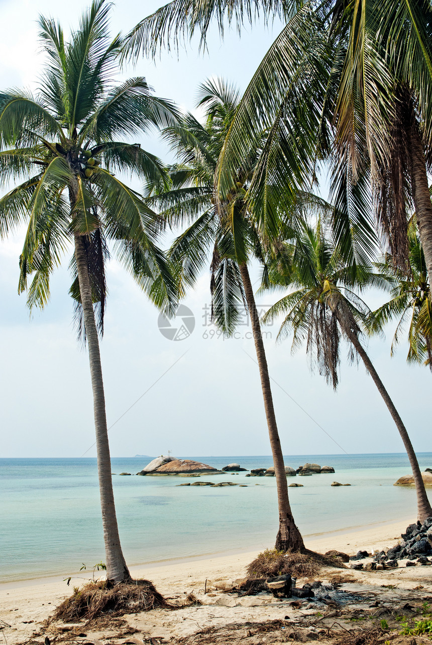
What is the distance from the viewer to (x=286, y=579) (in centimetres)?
625

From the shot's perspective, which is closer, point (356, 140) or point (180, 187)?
point (356, 140)

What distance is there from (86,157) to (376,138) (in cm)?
534

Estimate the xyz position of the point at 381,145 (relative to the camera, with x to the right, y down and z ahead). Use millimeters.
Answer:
(1603, -1717, 4219)

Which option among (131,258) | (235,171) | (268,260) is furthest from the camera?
(268,260)

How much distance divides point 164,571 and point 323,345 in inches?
307

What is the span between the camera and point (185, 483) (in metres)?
42.4

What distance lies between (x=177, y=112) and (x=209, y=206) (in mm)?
2708

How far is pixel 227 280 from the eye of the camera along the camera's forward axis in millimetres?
11117

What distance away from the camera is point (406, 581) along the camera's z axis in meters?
6.69

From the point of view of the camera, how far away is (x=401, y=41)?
4578 millimetres

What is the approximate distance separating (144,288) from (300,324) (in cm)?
760

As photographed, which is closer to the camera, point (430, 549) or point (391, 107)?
point (391, 107)

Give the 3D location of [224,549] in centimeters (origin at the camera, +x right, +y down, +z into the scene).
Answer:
(26, 701, 1342)

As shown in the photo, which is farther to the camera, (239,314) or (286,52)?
(239,314)

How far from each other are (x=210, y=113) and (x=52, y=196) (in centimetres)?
507

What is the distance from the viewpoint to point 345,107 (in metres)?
4.74

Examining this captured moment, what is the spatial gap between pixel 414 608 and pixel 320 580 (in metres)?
2.35

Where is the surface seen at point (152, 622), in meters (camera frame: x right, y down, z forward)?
(-0.77, 3.68, 5.34)

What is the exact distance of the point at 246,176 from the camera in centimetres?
962

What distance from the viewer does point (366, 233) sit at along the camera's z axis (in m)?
6.34

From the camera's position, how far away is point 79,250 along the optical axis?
7.54m

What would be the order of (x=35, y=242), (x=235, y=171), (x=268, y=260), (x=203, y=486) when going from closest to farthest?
(x=235, y=171) < (x=35, y=242) < (x=268, y=260) < (x=203, y=486)
